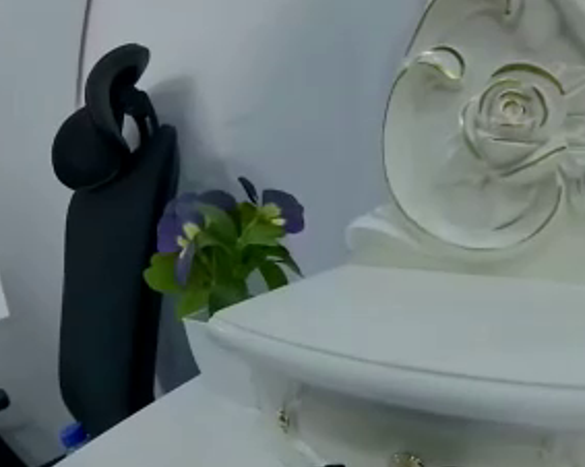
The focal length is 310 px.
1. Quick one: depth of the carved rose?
5.7 inches
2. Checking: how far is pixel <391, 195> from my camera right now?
8.0 inches
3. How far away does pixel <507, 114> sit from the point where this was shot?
5.7 inches
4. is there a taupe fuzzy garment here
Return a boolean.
False
